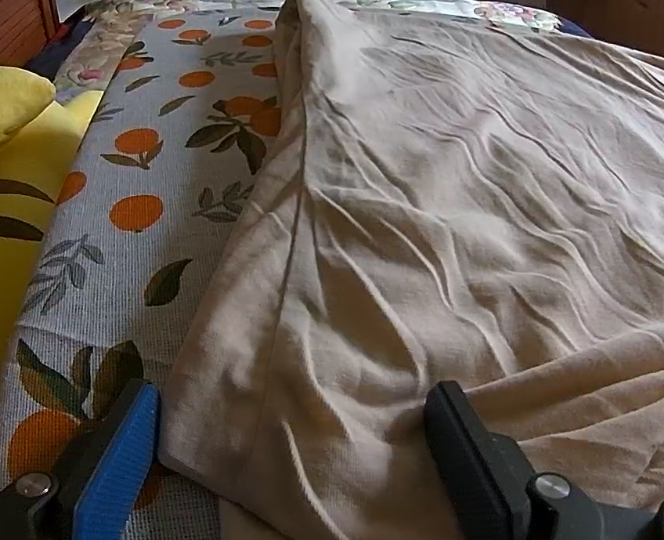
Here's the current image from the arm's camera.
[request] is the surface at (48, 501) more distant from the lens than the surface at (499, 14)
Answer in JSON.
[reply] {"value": false}
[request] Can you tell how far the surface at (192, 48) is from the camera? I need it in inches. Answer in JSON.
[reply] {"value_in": 10.4}
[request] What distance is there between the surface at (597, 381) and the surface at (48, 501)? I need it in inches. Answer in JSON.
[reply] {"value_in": 5.2}
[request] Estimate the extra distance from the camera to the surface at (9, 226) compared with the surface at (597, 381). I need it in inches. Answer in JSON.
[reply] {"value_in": 6.0}
